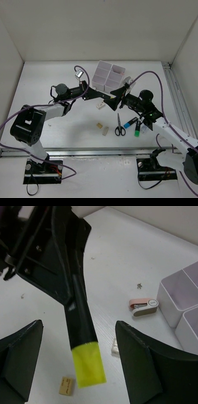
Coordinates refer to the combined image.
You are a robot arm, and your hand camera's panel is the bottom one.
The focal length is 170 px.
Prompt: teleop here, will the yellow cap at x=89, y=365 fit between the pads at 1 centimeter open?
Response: Nope

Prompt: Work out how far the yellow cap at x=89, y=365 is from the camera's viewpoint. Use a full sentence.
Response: The camera is separated from the yellow cap at x=89, y=365 by 12.9 centimeters.

